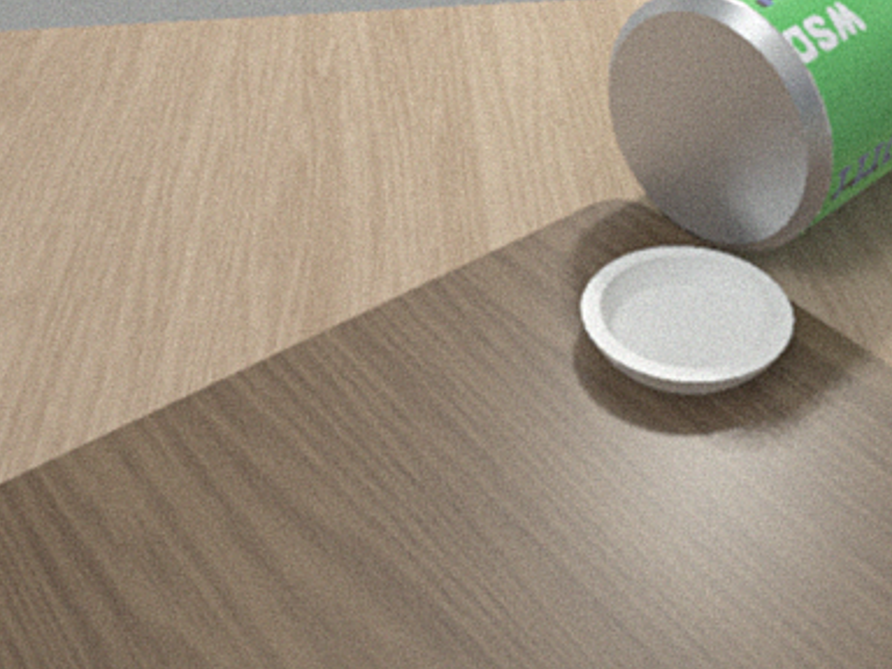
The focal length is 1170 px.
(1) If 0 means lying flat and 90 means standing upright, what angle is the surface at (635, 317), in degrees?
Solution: 0
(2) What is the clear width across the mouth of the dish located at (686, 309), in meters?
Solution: 0.04
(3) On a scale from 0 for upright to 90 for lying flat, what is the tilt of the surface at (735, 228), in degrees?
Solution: 0
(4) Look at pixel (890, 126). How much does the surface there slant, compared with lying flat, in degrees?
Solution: 85
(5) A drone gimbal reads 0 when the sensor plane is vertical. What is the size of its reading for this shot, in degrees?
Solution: 41
